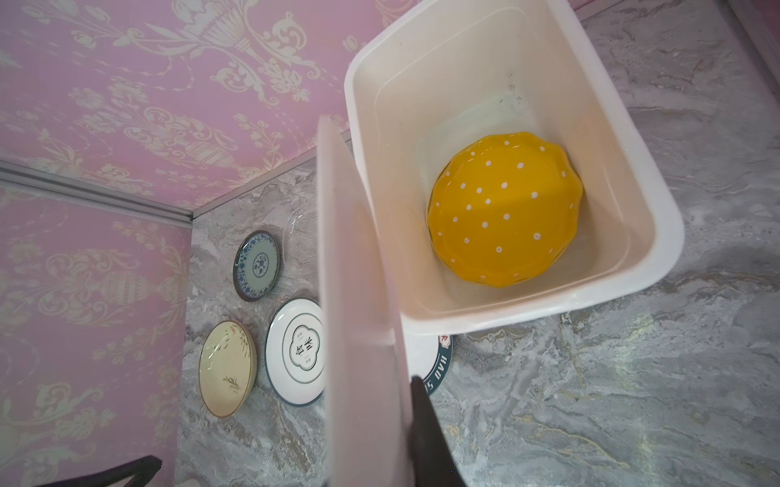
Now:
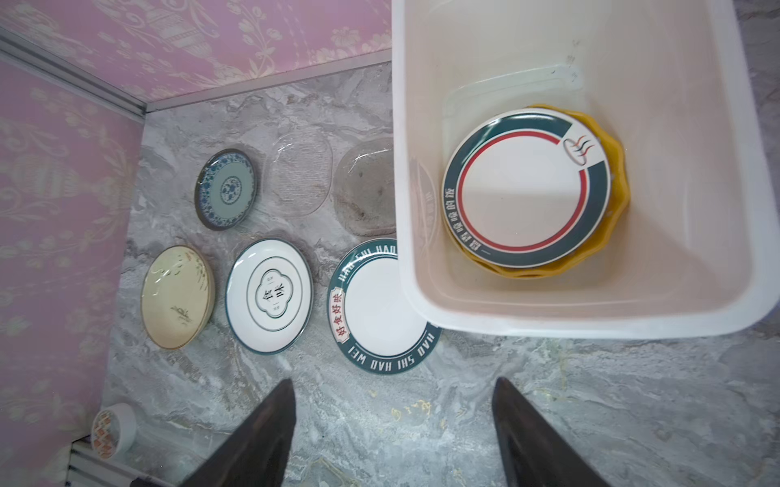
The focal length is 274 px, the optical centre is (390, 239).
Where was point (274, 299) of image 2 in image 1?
[305, 353]
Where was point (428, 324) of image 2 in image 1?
[439, 347]
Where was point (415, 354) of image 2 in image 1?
[433, 379]
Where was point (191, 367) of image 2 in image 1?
[244, 432]
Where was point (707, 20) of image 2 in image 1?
[569, 45]
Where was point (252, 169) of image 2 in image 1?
[274, 243]
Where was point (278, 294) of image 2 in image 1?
[308, 347]
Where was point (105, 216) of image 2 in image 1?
[168, 310]
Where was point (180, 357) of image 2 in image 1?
[234, 424]
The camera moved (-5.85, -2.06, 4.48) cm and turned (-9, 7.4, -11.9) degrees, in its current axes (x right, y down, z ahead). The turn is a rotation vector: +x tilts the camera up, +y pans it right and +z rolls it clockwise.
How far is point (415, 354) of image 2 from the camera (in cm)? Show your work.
Same point in image 1: (433, 379)
Lens distortion: small, but non-square pixels can throw off triangulation
Depth ~ 37.6 cm
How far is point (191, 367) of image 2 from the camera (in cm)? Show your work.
Same point in image 1: (244, 432)
Lens distortion: small, but non-square pixels can throw off triangulation
Depth ~ 51.7 cm
